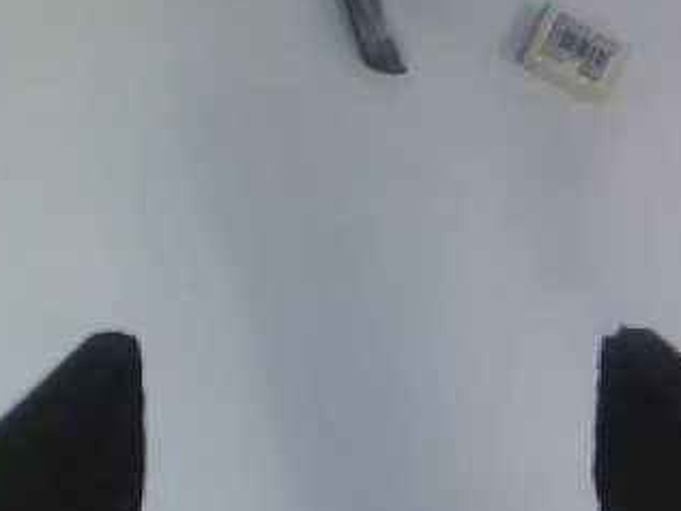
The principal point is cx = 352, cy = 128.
Question: x, y, z in m of the yellow eraser relative to the camera (x right, y down, z forward)?
Answer: (0.075, -0.025, 0.358)

